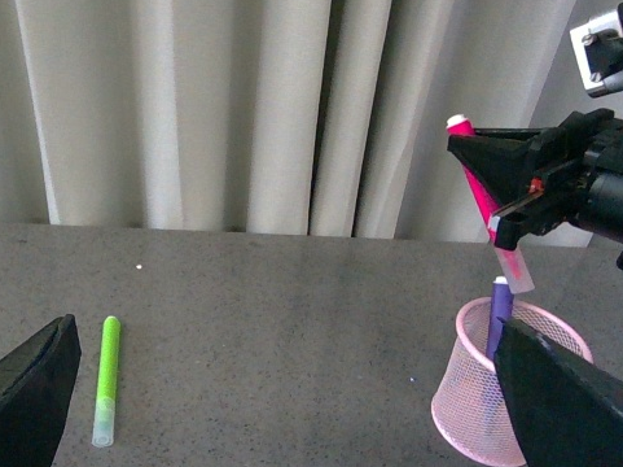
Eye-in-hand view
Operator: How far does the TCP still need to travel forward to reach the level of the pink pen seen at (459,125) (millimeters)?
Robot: 229 mm
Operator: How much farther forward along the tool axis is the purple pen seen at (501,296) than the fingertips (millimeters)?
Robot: 233 mm
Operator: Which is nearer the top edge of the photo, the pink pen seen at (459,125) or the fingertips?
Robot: The pink pen seen at (459,125)
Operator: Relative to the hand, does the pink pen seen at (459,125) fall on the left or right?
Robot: Right
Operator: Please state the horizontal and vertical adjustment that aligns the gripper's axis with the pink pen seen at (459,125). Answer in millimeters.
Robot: Right by 129 mm, then down by 34 mm
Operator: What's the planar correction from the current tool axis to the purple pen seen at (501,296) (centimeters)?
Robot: Right by 19.2 cm, then down by 16.9 cm
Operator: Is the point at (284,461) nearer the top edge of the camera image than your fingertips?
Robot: No
